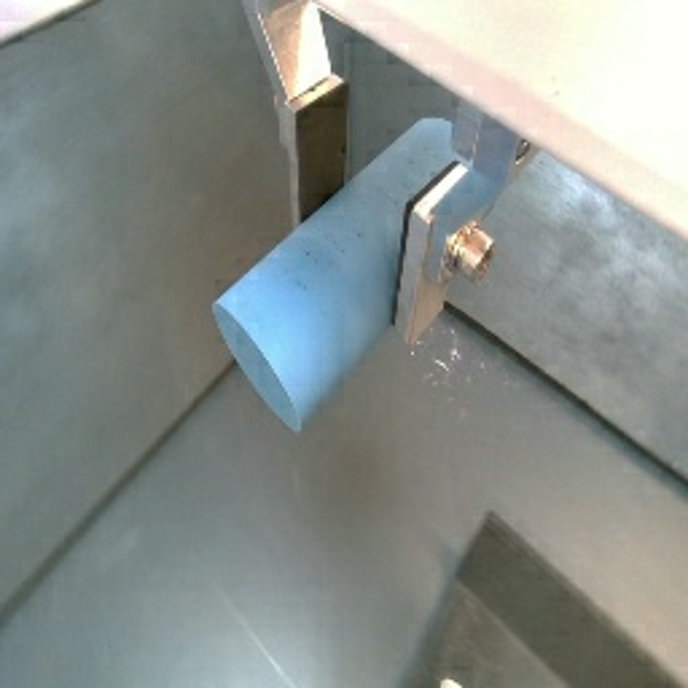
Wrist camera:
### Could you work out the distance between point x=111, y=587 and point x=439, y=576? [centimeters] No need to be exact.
21 cm

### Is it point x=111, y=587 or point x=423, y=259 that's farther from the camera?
point x=111, y=587

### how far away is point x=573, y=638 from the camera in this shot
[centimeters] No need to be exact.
24 cm

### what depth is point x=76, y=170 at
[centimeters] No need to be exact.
27 cm

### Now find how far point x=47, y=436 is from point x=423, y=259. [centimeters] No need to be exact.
27 cm

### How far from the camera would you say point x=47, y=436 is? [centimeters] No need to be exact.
27 cm

